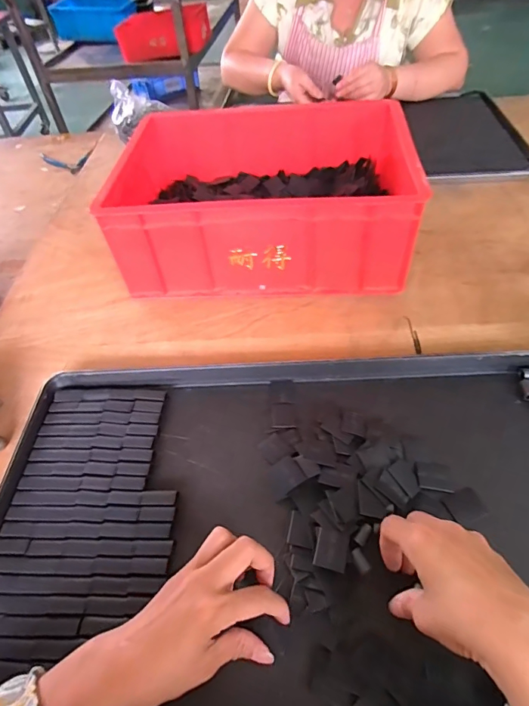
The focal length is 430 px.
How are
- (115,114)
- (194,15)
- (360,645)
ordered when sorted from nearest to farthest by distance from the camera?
(360,645), (115,114), (194,15)

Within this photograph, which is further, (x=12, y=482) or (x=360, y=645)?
(x=12, y=482)

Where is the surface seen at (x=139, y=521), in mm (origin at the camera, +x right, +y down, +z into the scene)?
(-115, 155, 394)

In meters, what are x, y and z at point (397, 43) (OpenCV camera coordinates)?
(0.304, -0.709, 0.982)

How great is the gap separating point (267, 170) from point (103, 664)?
2.309 ft

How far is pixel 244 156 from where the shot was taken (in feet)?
2.404

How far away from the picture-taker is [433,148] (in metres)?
0.809

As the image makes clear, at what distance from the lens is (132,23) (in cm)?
196.9

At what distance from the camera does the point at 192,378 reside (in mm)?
501

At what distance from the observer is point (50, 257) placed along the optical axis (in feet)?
2.320

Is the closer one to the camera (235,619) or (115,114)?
(235,619)

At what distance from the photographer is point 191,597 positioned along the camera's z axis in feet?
0.991

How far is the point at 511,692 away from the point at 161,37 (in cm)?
246.7

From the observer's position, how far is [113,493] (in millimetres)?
412

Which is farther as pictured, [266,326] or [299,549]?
[266,326]

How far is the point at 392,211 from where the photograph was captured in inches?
19.48

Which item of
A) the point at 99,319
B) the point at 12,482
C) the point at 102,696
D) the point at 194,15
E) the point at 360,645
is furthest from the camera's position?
the point at 194,15

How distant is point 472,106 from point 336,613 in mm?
1018

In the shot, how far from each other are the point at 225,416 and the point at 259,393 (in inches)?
1.91

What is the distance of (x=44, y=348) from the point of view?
0.574 meters

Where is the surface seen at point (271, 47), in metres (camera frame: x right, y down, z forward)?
(0.017, -0.732, 1.026)

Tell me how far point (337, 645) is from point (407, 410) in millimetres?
235

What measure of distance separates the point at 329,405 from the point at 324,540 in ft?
0.474
